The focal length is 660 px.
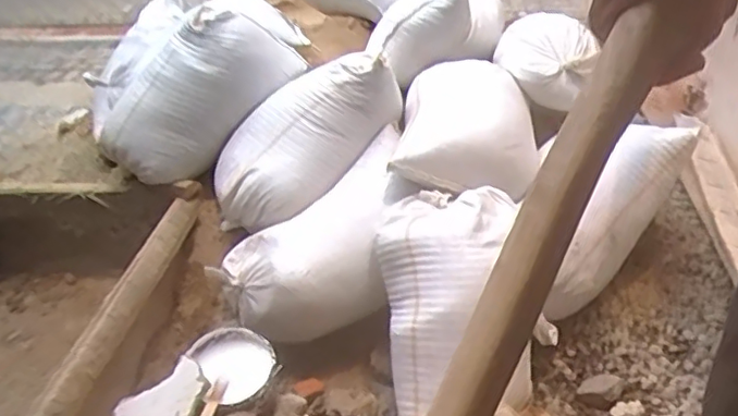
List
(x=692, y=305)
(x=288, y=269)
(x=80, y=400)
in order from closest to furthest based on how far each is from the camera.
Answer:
(x=80, y=400) → (x=288, y=269) → (x=692, y=305)

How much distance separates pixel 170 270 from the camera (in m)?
1.448

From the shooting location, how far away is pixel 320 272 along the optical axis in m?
1.356

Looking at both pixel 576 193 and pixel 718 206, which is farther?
pixel 718 206

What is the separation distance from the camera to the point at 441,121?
1482mm

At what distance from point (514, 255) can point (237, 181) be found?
1128 millimetres

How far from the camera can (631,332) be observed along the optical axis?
58.24 inches

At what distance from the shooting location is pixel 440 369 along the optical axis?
1170mm

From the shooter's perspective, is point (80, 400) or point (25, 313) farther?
point (25, 313)

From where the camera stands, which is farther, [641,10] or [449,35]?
[449,35]

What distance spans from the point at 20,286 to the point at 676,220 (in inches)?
65.36

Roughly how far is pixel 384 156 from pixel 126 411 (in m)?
0.737

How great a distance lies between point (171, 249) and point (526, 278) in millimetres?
1194

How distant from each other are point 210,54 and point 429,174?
0.548m

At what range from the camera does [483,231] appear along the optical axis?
1.231m

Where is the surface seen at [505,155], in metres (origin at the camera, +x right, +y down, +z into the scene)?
(0.301, -0.117, 1.453)

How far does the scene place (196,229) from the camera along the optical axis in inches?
60.85

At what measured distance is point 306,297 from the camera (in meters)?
1.343

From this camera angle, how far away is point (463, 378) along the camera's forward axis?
41.0 centimetres

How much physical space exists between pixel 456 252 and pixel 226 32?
2.405 feet

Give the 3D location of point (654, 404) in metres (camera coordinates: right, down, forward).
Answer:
(0.577, 0.397, 1.329)

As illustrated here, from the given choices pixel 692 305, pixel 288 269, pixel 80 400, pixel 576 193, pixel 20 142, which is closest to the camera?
pixel 576 193

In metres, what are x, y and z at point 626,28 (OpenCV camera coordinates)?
(0.161, -0.112, 0.412)
